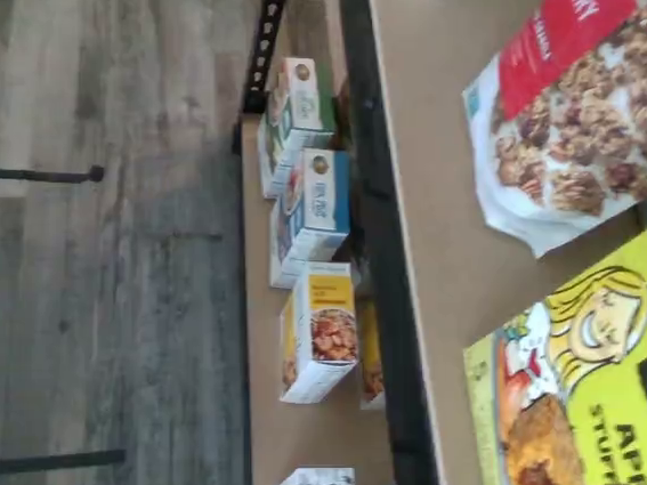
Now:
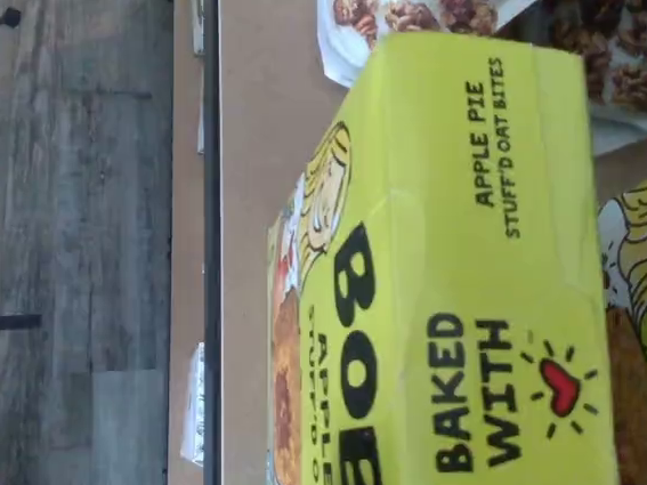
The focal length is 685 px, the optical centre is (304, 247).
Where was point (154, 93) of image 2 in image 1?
[224, 234]
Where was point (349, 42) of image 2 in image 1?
[515, 199]
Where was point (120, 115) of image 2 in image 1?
[194, 256]
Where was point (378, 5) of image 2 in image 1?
[545, 172]
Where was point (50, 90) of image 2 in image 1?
[132, 236]
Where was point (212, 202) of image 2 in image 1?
[399, 330]
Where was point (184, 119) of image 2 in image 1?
[256, 257]
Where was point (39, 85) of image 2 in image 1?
[122, 232]
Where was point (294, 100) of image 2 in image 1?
[464, 245]
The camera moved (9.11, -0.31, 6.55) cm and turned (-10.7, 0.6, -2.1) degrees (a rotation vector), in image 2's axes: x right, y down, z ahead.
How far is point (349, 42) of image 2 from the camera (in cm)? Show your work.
Same point in image 1: (515, 199)
Lens distortion: small
Without the rotation = (515, 199) rotated by (10.7, -0.6, 2.1) degrees = (517, 76)
Parallax in x = 517 − 349 = 168 px
Pixels from centre = 517 − 304 = 213 px
Depth = (focal length × move right − pixels from centre × move ahead) ÷ parallax = (685 × 9.11 − 213 × 6.55) ÷ 168 = (6240.35 − 1395.15) ÷ 168 = 4845.2 ÷ 168 = 28.8 cm
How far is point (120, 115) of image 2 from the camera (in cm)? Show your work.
Same point in image 1: (194, 256)
Lens distortion: small
Without the rotation = (194, 256) rotated by (10.7, -0.6, 2.1) degrees = (187, 123)
Parallax in x = 187 − 120 = 67 px
Pixels from centre = 187 − 304 = -117 px
Depth = (focal length × move right − pixels from centre × move ahead) ÷ parallax = (685 × 9.11 − (-117) × 6.55) ÷ 67 = (6240.35 − (-766.35)) ÷ 67 = 7006.7 ÷ 67 = 104.6 cm
